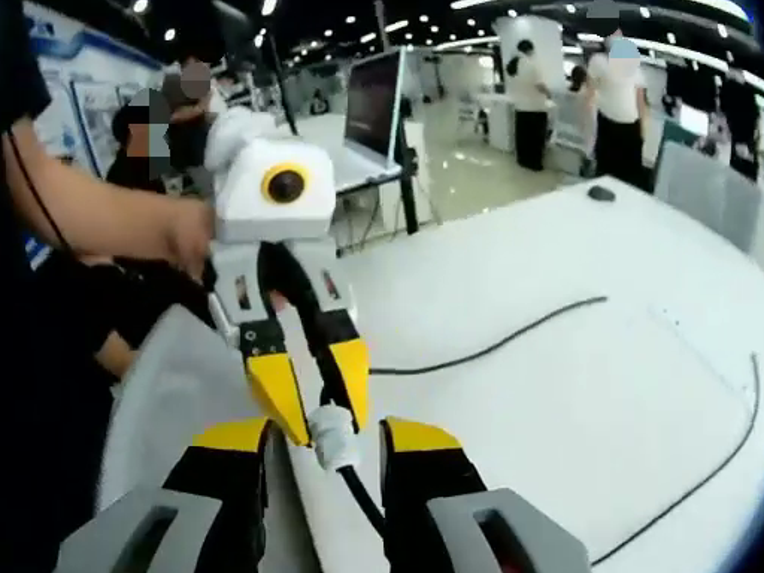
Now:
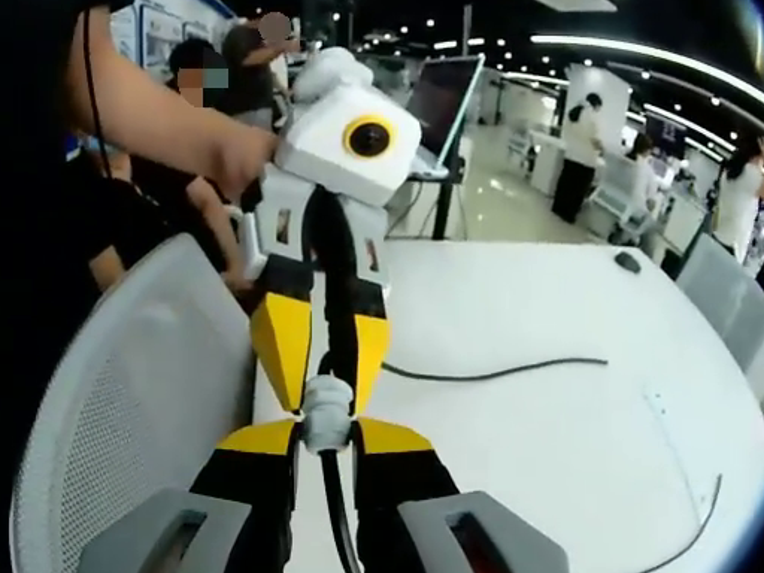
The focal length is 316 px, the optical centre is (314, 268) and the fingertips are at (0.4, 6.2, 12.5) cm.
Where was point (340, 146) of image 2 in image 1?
[265, 202]
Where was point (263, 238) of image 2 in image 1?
[229, 311]
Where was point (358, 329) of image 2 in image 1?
[336, 357]
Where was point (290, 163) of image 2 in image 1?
[228, 233]
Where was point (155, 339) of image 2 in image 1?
[181, 406]
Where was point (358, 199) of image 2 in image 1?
[302, 237]
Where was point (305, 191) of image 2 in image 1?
[251, 252]
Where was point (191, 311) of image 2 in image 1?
[204, 372]
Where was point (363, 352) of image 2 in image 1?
[347, 376]
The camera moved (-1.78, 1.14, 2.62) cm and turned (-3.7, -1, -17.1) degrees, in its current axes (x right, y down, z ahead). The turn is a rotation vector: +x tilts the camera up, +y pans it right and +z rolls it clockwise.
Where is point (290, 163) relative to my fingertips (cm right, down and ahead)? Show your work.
In image 1: (228, 233)
Lens distortion: too large to triangulate
Depth by eye ≈ 16.8 cm
Right of the camera ≈ -1.3 cm
Down from the camera ≈ -5.8 cm
From the fingertips = (right, down, depth) - fingertips = (-1.3, -5.8, 16.8) - (0.4, 6.2, 12.5) = (-1.7, -12.0, 4.3) cm
Would the fingertips close on that exact spot? no
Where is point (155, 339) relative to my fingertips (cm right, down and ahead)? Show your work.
In image 1: (181, 406)
Lens distortion: too large to triangulate
Depth by eye ≈ 26.7 cm
Right of the camera ≈ -15.0 cm
Down from the camera ≈ 6.7 cm
From the fingertips = (right, down, depth) - fingertips = (-15.0, 6.7, 26.7) - (0.4, 6.2, 12.5) = (-15.4, 0.5, 14.2) cm
Would the fingertips close on that exact spot? no
